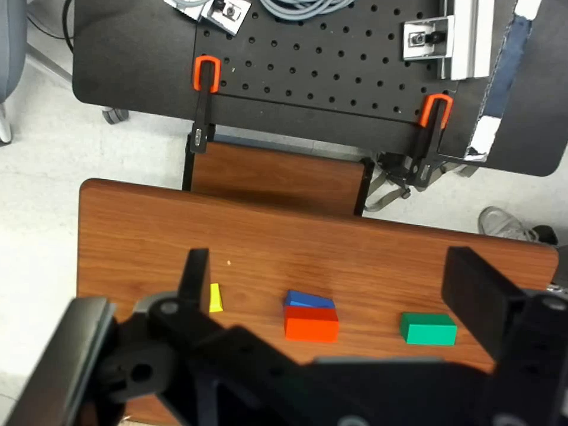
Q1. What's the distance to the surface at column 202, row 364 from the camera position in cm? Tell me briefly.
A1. The depth is 9.0 centimetres.

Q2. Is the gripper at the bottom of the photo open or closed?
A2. Open

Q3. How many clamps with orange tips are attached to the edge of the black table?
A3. Two

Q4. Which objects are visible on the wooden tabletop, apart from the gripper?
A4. A yellow object, a blue block, a red-orange block and a green block

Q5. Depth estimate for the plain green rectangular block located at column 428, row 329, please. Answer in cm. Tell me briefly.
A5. Approximately 55.4 centimetres.

